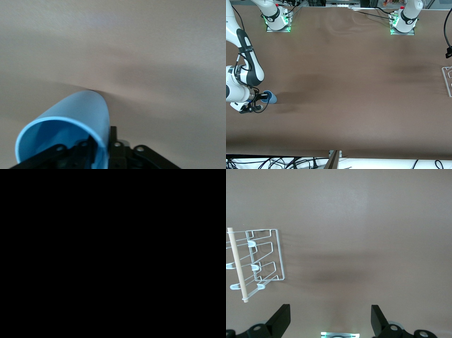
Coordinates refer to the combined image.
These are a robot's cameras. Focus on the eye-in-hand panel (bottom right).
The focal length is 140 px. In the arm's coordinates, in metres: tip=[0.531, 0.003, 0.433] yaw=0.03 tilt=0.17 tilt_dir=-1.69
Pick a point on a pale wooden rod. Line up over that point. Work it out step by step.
Pale wooden rod: pixel (237, 266)
Spot straight below the gripper: (340, 243)
Offset right in the picture ≈ -0.321 m
Offset up in the picture ≈ -0.033 m
Picture right, in the arm's axes = (cos(yaw), sin(yaw)) = (cos(0.03), sin(0.03)) = (1.000, 0.030)
Picture up, in the arm's axes = (-sin(yaw), cos(yaw)) = (-0.030, 1.000)
Move = offset right × picture right + offset up × picture up = -0.321 × (1.000, 0.030) + (-0.033) × (-0.030, 1.000) = (-0.320, -0.043) m
Goal = tip + move = (0.531, 0.003) + (-0.320, -0.043) = (0.211, -0.040) m
Distance to move = √((-0.320)² + (-0.043)²) = 0.323 m
Lined up before moving (within 0.02 m)? 0.323 ≥ 0.02, so no
